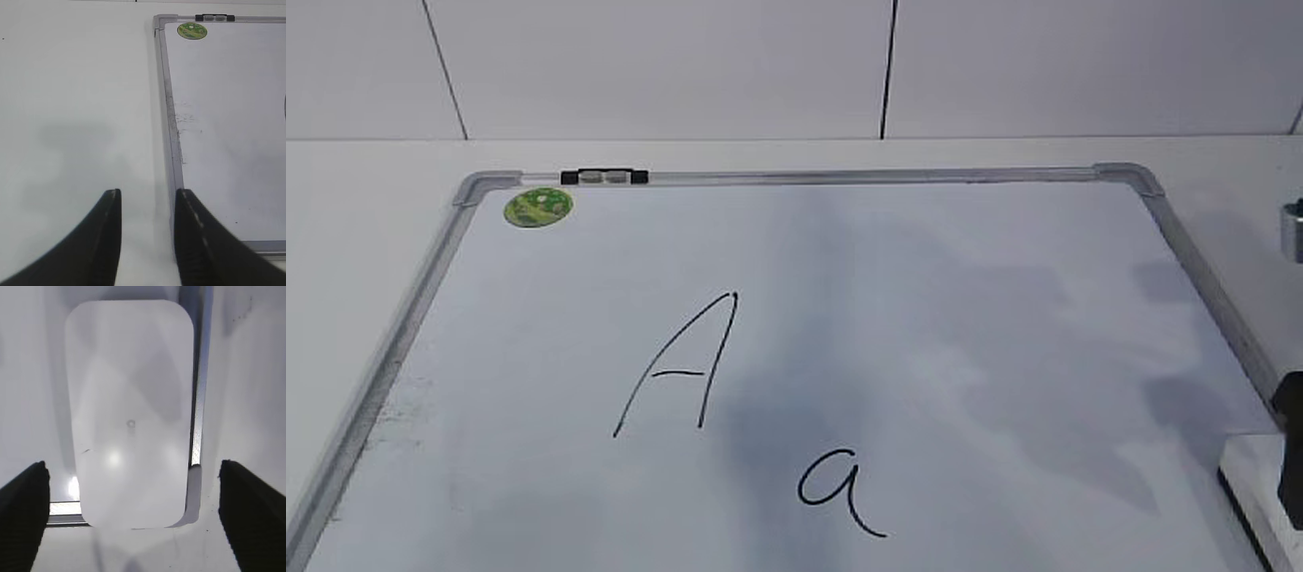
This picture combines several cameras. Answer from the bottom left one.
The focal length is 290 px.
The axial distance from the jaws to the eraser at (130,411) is 1.6 in.
